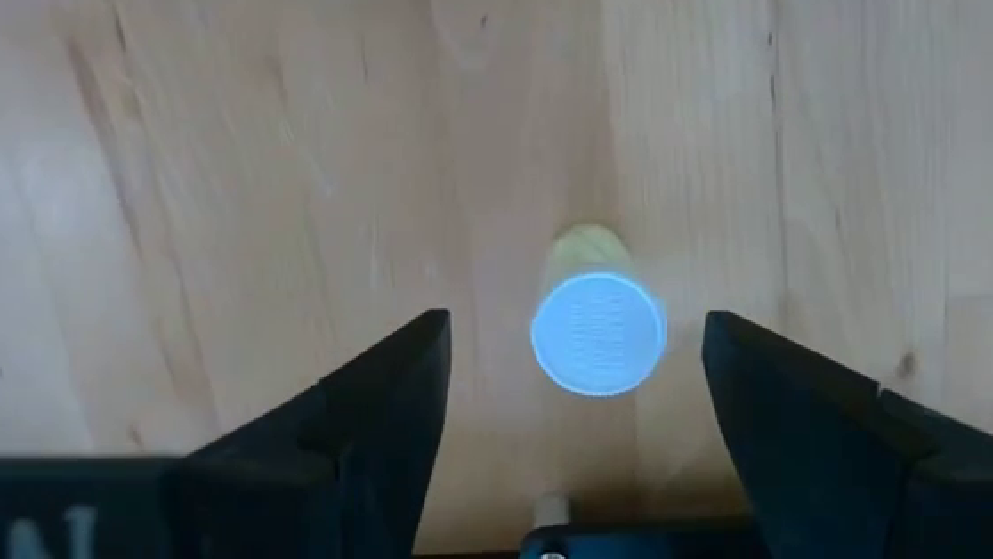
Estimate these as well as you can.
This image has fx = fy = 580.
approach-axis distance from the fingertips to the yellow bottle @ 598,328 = 0.8cm
